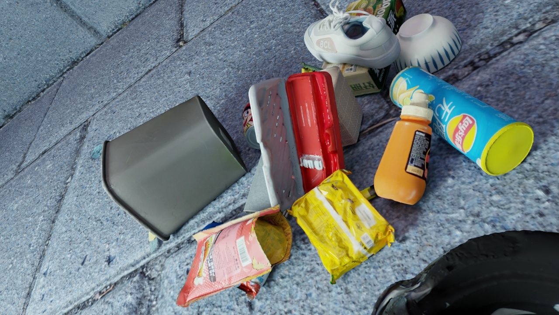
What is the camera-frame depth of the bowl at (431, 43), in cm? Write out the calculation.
Opposite edges: (398, 40), (461, 40)
True size across the view ≈ 10.9 cm
Apparent size = 461 - 398 = 63 px
Focal length ≈ 400 px
Depth = focal length × true size / apparent size = 400 × 10.9 / 63 = 69.2 cm
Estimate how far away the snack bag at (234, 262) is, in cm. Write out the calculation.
Opposite edges: (181, 289), (291, 243)
True size across the view ≈ 18.4 cm
Apparent size = √((291 - 181)² + (289 - 243)²) = 119 px
Depth = focal length × true size / apparent size = 400 × 18.4 / 119 = 61.8 cm
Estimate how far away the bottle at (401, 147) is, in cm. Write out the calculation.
Opposite edges: (424, 92), (394, 201)
True size across the view ≈ 15.1 cm
Apparent size = √((424 - 394)² + (201 - 92)²) = 113 px
Depth = focal length × true size / apparent size = 400 × 15.1 / 113 = 53.5 cm
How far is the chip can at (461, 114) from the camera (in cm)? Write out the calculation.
Opposite edges: (389, 86), (525, 158)
True size across the view ≈ 21.3 cm
Apparent size = √((525 - 389)² + (158 - 86)²) = 154 px
Depth = focal length × true size / apparent size = 400 × 21.3 / 154 = 55.3 cm
